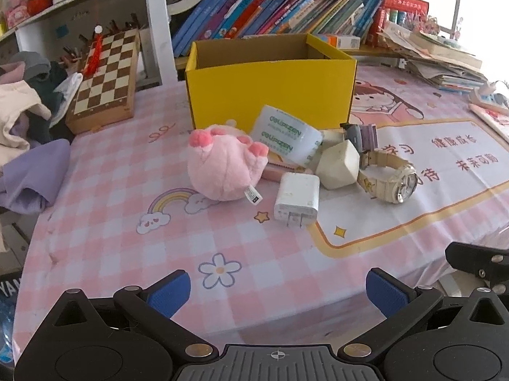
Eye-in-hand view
So between the pink plush toy seen at 224,166 and the white plug charger seen at 297,200, which one is the smaller item in reality? white plug charger
Someone wants to drag the open yellow box seen at 271,90 to the chessboard box seen at 105,83. Do they drag it right or left in the picture? left
Centring the cream block charger seen at 338,165 horizontally in the frame: does it need to travel right or left? left
When the pink plush toy seen at 224,166 is moved to the purple smartwatch seen at 362,136, does it go right or left in the photo? right
which direction does the white plug charger seen at 297,200 need to be dragged to reach the chessboard box seen at 105,83, right or left? left
